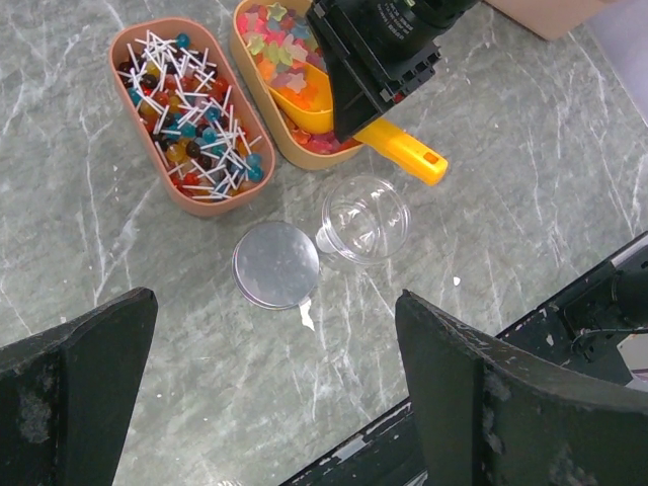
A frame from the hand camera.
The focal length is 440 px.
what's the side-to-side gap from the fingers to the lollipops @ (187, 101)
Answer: 3.8 inches to the left
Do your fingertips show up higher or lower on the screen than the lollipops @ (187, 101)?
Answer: lower
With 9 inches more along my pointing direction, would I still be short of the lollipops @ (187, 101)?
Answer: yes
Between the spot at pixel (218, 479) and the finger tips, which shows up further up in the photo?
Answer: the finger tips
